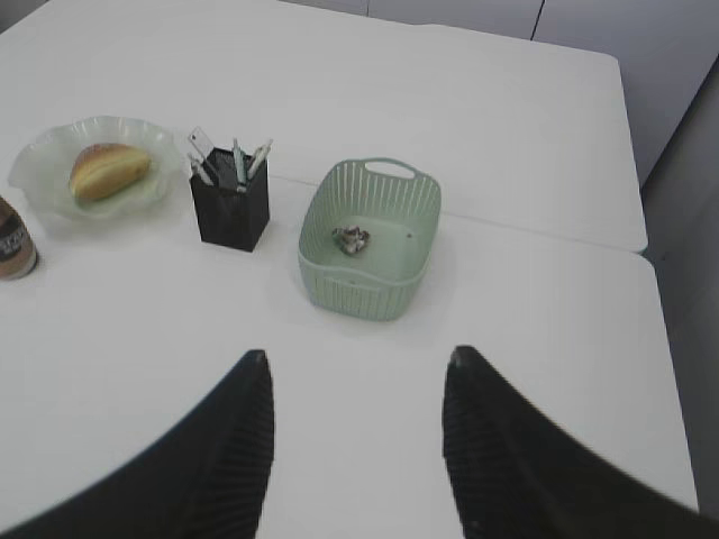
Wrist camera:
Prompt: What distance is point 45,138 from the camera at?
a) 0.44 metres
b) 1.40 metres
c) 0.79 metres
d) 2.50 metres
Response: c

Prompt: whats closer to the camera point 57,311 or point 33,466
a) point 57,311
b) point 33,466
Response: b

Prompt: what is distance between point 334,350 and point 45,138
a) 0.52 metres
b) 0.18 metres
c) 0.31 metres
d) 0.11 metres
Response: a

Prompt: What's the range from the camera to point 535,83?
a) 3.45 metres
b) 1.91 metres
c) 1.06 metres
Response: c

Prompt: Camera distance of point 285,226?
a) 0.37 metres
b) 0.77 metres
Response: b

